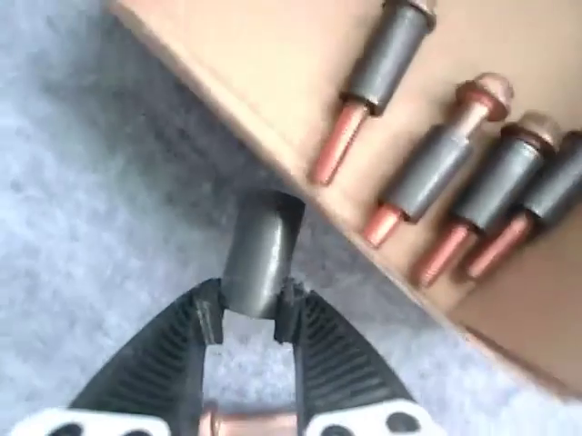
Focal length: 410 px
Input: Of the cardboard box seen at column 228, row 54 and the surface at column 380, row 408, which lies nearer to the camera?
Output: The surface at column 380, row 408
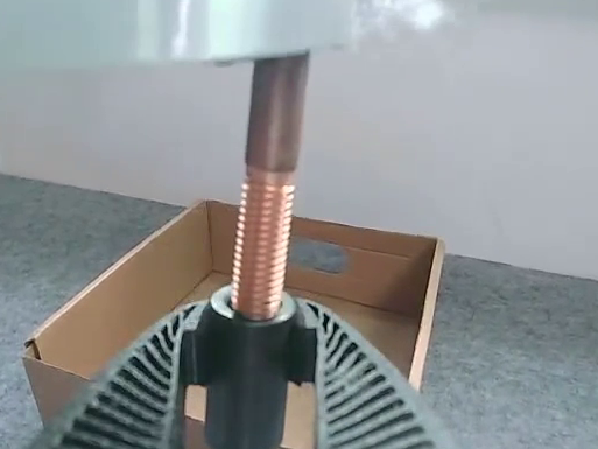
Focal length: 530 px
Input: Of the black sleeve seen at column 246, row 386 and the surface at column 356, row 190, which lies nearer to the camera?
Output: The black sleeve seen at column 246, row 386
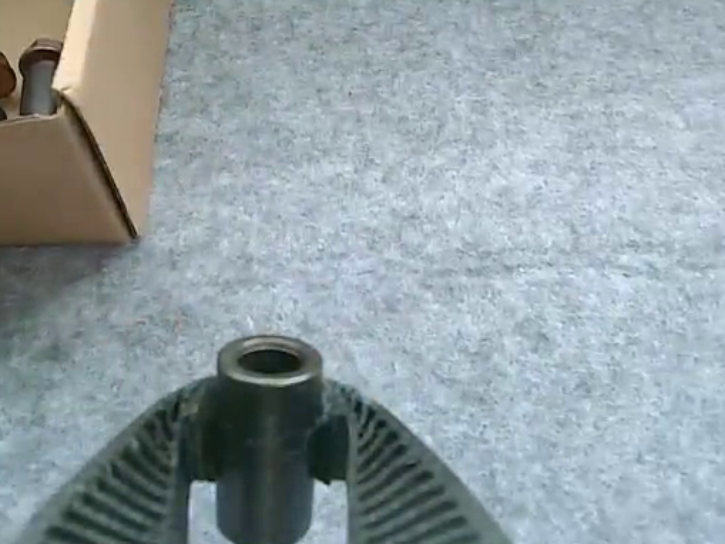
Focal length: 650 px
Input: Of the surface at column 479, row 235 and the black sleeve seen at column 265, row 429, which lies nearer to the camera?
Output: The black sleeve seen at column 265, row 429
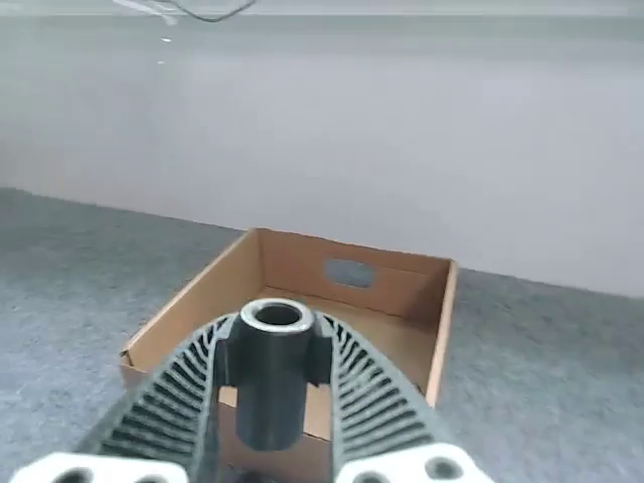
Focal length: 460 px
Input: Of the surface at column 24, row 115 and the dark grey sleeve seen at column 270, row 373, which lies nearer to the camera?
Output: The dark grey sleeve seen at column 270, row 373
